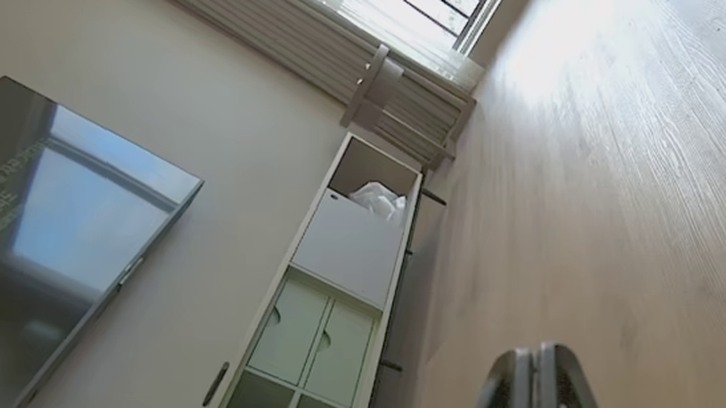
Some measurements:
Prompt: For this image, determine the depth of the surface at (101,17). Measure in centimetres.
Response: 307

Prompt: For this image, determine the depth of the surface at (184,343). Measure in centimetres.
Response: 195

Prompt: For this image, determine the depth of the surface at (148,239). Measure in centimetres.
Response: 211

